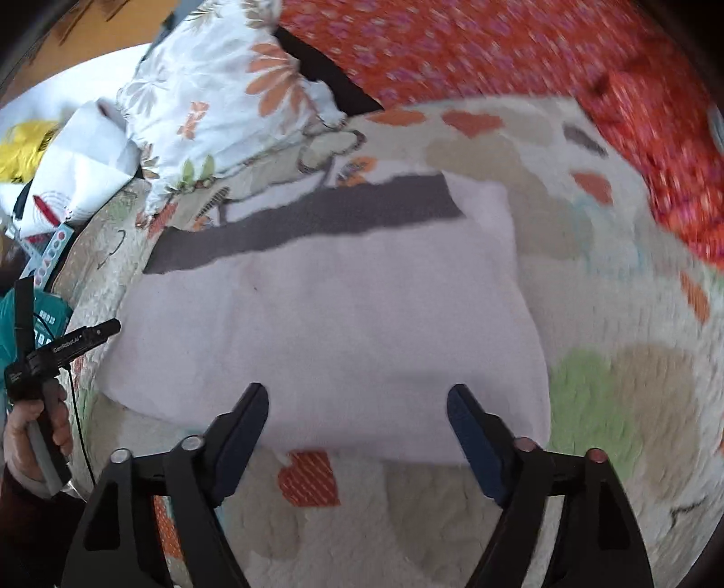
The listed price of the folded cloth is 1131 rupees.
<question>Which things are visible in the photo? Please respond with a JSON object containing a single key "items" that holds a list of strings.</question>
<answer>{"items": ["pale fabric with a dark stripe", "patterned bedspread", "white cushion with a leaf and flower print", "red patterned fabric", "black gripper jaws", "hand holding a black device", "yellow plastic-like item"]}</answer>
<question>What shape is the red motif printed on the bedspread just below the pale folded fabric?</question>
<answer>A heart shape.</answer>
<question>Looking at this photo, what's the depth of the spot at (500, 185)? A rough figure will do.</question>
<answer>216 mm.</answer>
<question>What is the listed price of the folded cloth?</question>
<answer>The listed price of the folded cloth is 1131 rupees.</answer>
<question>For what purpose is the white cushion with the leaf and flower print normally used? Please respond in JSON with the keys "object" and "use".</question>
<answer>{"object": "cushion", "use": "supporting the head or body when resting"}</answer>
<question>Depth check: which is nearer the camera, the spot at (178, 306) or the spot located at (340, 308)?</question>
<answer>The spot located at (340, 308).</answer>
